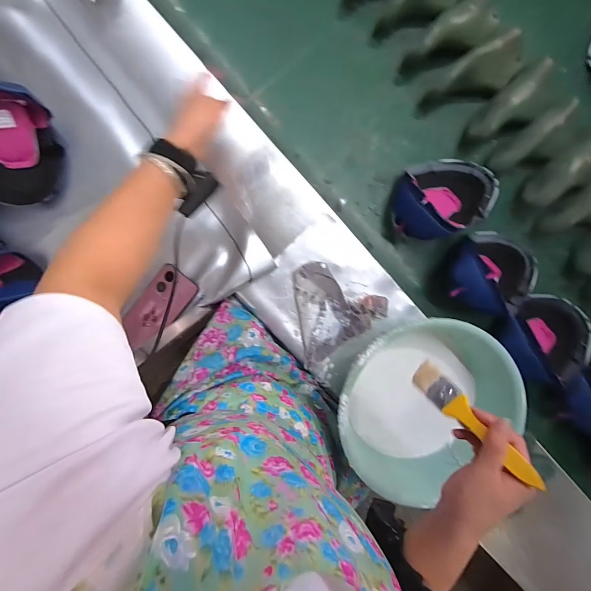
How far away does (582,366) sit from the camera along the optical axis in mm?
581

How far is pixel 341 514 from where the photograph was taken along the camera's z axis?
0.865 ft

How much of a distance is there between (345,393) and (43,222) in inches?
23.34

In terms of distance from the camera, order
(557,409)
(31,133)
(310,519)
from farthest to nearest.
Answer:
(557,409), (31,133), (310,519)

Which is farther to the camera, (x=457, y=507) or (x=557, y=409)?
(x=557, y=409)

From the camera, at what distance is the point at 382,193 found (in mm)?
603

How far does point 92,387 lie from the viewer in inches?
6.89

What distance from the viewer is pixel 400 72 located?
1.912 ft

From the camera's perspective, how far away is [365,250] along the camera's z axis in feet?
1.91

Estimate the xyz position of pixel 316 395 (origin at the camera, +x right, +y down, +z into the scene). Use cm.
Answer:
(4.1, 19.6, 58.9)

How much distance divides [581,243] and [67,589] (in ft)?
2.88

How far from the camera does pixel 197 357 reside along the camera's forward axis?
1.647ft

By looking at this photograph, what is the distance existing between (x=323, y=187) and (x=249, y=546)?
0.57m

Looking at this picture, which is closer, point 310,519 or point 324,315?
point 310,519

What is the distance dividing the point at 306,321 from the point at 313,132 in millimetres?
374

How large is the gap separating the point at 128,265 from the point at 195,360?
228mm

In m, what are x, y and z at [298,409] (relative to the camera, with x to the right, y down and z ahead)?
(0.004, 0.185, 0.485)

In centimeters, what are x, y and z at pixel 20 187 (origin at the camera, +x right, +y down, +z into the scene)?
(-45.6, -17.8, 49.8)

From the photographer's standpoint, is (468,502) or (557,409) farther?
(557,409)

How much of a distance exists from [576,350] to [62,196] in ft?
3.30

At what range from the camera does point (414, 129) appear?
600mm

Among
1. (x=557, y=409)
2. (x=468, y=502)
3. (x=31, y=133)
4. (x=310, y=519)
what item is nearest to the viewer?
(x=310, y=519)

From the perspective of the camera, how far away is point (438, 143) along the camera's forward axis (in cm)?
60.3
